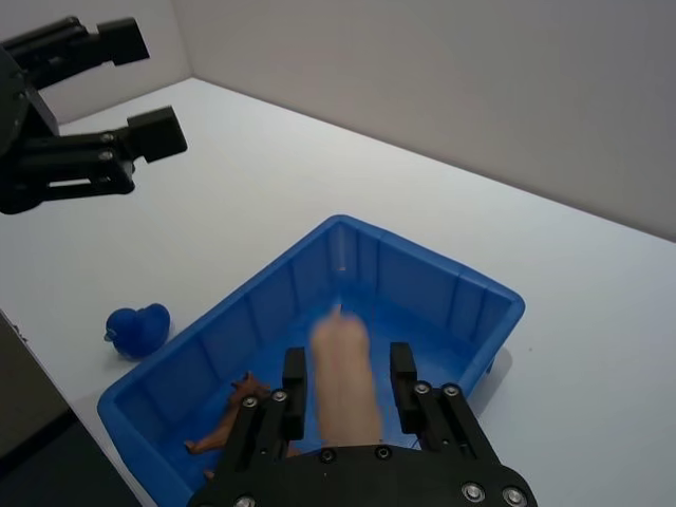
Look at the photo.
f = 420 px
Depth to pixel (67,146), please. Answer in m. 0.158 m
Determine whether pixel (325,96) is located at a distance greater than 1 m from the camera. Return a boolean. False
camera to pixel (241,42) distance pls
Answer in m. 0.712 m
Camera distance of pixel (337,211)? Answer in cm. 50.1 cm
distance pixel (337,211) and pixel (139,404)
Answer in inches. 11.9 in
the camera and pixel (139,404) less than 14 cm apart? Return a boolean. False
